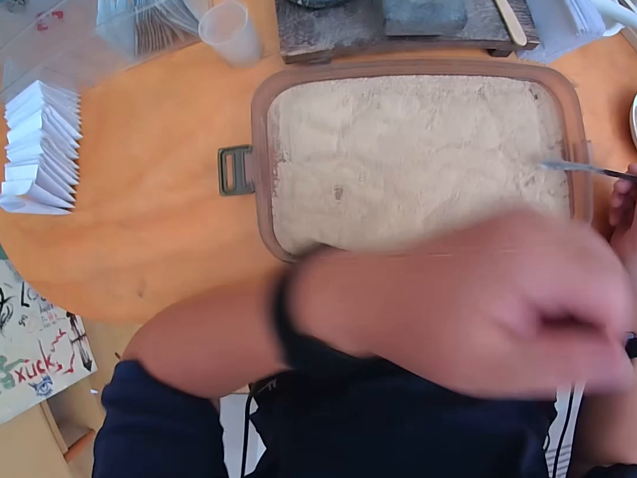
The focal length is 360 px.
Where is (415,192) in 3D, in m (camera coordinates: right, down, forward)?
(0.080, -0.039, 0.291)

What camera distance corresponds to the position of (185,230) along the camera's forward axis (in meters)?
0.324

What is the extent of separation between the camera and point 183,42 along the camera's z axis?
30.6cm

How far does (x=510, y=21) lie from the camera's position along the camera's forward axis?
23.6 cm

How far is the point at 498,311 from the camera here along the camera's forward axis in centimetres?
11.0

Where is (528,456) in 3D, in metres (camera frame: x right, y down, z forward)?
(0.188, 0.191, 0.237)

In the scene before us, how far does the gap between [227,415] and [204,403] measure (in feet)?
0.364

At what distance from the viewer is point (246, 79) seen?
1.013 ft

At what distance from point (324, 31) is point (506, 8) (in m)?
0.162

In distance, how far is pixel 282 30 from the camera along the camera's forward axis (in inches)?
10.46

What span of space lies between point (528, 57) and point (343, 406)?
0.369m

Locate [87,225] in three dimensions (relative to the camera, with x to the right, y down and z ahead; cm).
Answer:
(-25.5, -1.9, 33.9)

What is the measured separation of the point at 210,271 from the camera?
0.330 metres

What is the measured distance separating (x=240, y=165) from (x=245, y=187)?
0.019m

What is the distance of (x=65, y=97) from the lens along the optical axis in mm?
305

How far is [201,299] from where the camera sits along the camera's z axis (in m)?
0.243

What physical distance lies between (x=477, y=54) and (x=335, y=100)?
0.143 meters

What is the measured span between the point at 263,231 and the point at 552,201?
0.848 ft
